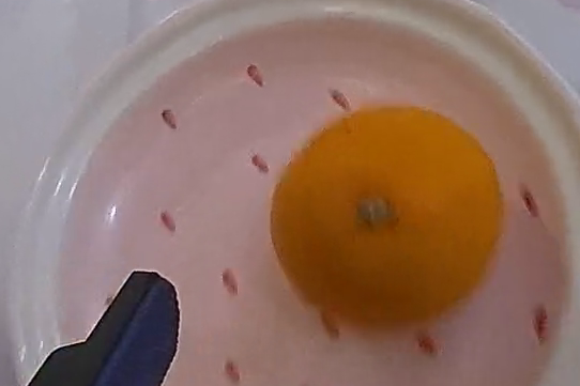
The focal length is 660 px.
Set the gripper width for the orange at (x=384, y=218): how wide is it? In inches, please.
approx. 2.4 inches
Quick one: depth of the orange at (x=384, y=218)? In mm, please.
approx. 157 millimetres
